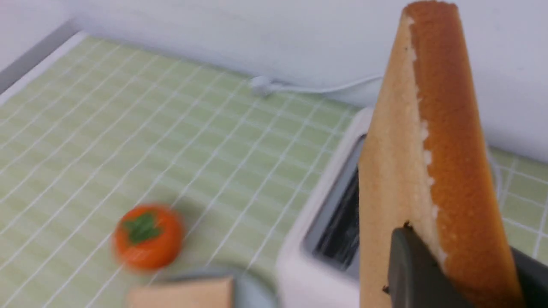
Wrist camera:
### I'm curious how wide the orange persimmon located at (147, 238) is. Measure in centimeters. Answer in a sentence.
The width across the orange persimmon located at (147, 238) works out to 8.1 centimeters.

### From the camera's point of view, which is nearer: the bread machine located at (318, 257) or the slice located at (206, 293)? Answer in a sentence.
Comparing how far the bread machine located at (318, 257) and the slice located at (206, 293) are from the camera, the nearer is the bread machine.

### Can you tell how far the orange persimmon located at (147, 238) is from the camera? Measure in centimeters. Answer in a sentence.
The range from the camera to the orange persimmon located at (147, 238) is 45.9 centimeters.

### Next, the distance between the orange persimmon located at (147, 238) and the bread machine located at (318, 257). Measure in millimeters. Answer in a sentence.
From the orange persimmon located at (147, 238) to the bread machine located at (318, 257) it is 243 millimeters.

